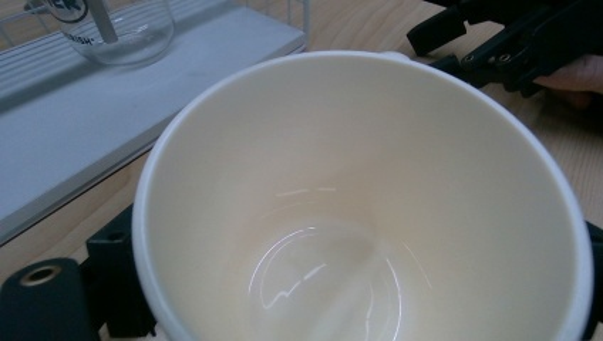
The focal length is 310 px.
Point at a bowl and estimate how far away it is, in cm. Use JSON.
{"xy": [357, 210], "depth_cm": 13.6}
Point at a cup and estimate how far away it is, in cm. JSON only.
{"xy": [118, 31], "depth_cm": 19.4}
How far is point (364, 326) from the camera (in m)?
0.109
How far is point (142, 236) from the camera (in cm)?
6.1
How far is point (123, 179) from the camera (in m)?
0.181
